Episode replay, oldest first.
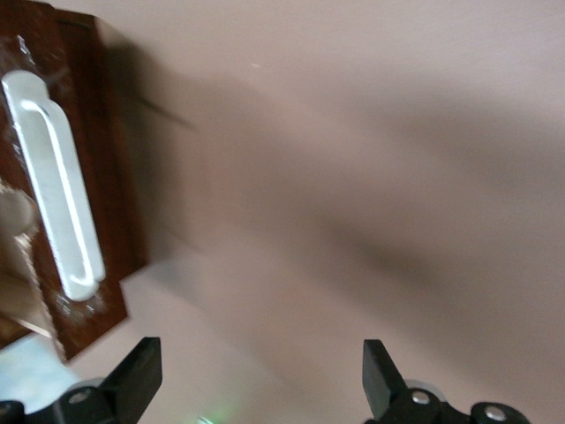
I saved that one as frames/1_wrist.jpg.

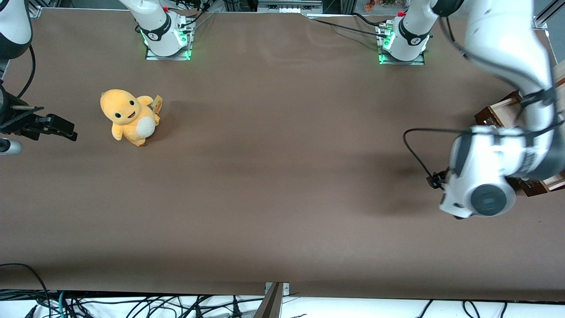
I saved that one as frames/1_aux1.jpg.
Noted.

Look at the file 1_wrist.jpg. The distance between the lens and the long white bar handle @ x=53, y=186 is 32 centimetres.
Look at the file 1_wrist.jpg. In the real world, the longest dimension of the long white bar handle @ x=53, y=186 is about 23 centimetres.
